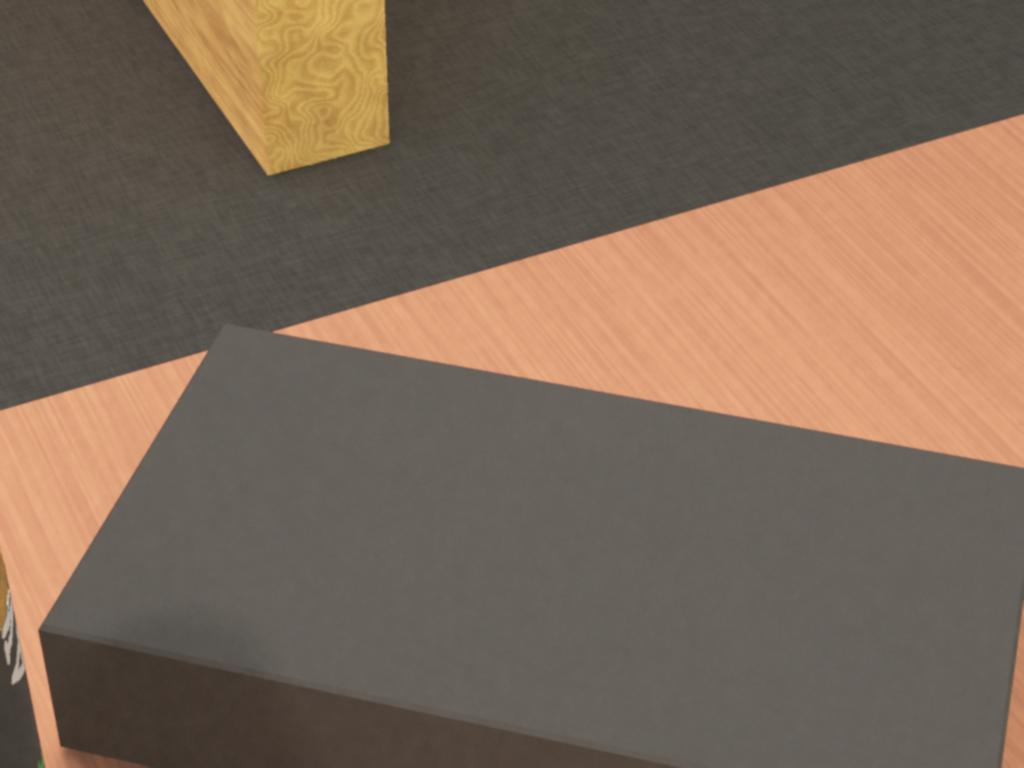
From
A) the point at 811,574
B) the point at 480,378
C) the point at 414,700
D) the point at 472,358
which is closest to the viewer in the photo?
the point at 414,700

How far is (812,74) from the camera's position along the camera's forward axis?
195.1 cm

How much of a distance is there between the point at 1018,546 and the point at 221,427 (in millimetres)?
147

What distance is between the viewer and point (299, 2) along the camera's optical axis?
1.731 metres

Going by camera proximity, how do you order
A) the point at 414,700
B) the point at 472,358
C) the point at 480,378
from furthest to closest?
the point at 472,358
the point at 480,378
the point at 414,700

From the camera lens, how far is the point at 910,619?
371mm

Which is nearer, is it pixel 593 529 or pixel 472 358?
pixel 593 529

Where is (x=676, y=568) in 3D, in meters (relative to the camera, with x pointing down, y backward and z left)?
(0.032, -0.380, -0.029)

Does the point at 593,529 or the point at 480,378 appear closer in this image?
the point at 593,529

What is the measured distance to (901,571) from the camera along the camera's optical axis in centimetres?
38.0

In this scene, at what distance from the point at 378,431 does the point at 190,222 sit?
1392 mm

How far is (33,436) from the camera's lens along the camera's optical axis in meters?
0.453

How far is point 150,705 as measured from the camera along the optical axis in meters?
0.374

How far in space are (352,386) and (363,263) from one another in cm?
132.0

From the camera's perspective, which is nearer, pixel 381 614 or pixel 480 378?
pixel 381 614

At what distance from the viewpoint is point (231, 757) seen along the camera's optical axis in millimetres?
377

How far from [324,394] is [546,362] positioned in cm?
7.2

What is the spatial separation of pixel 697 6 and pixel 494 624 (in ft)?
5.666

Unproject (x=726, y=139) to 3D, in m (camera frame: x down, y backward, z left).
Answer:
(-0.209, -1.870, -0.184)

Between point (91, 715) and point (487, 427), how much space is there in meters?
0.089

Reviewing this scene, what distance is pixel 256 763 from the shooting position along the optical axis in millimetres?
376

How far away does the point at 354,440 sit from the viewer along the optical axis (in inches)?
15.96

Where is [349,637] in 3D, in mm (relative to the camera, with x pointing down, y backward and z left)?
(43, -367, 27)
